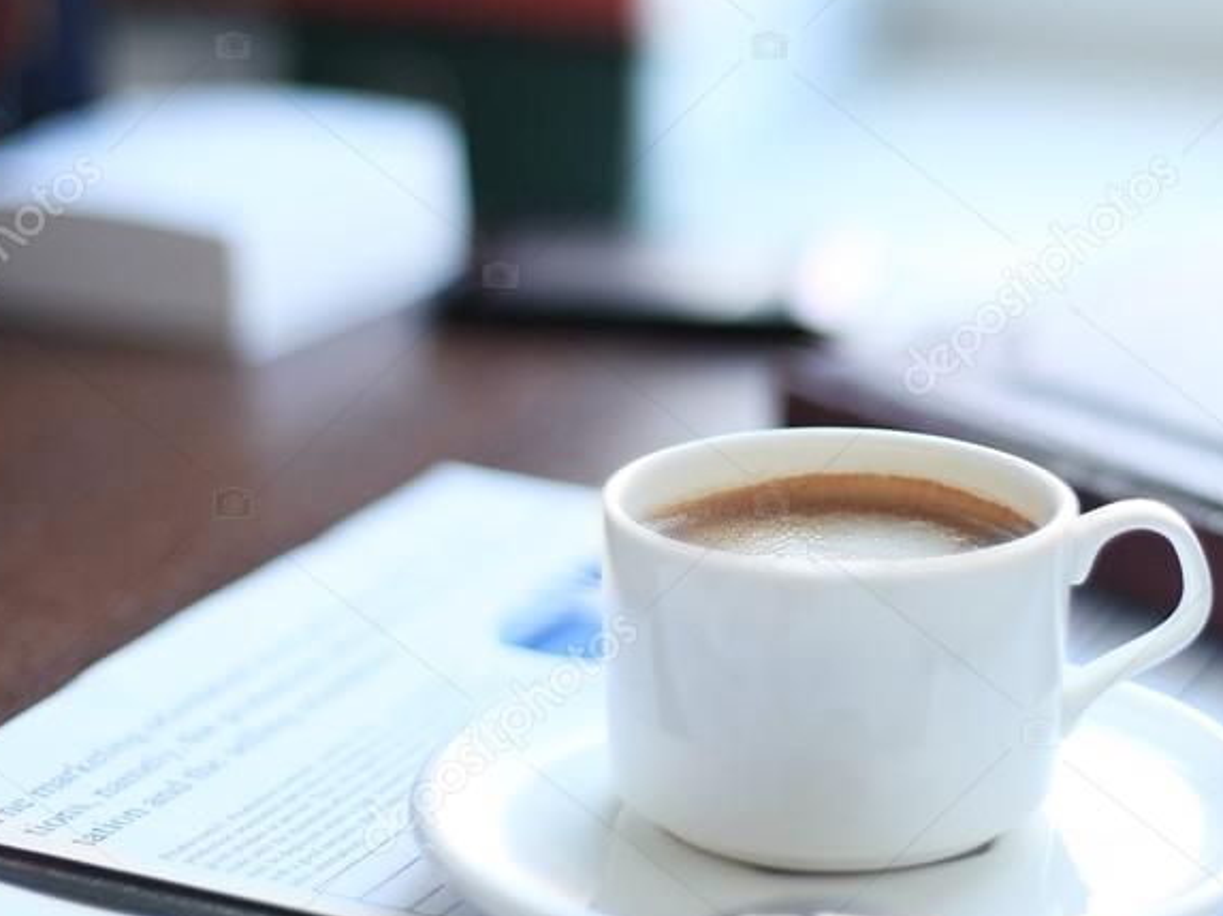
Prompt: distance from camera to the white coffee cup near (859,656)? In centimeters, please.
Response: 54.1

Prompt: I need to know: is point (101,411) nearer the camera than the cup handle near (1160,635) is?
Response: no

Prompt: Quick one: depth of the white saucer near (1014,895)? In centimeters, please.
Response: 54.4

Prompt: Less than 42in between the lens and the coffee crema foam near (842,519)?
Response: yes

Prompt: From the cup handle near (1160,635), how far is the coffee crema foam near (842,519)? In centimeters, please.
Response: 5.8

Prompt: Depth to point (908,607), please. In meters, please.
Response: 0.540

